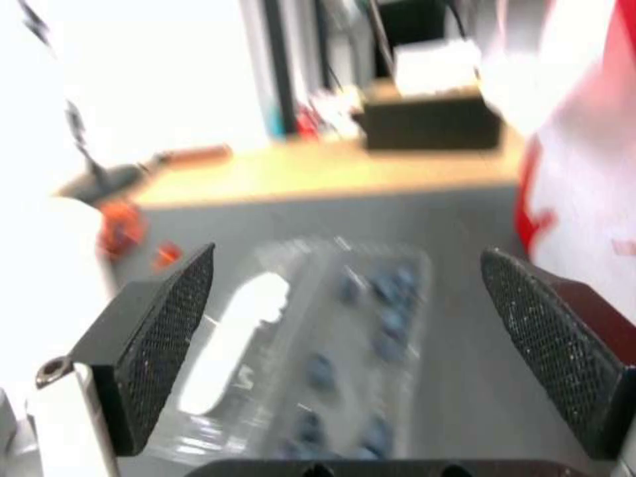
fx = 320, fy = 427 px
Please tell me the depth of the takeout container at (371, 345) as seen from the camera. Round it.

Approx. 29 centimeters.

Tell me whether the point at (338, 161) is closer to the camera than the point at (350, 357).

No.

What's the distance from my viewpoint to the point at (523, 384)? Round it.

Approx. 24 centimeters.

Depth comparison between the point at (224, 183) and the point at (99, 288): which is farther?

The point at (224, 183).

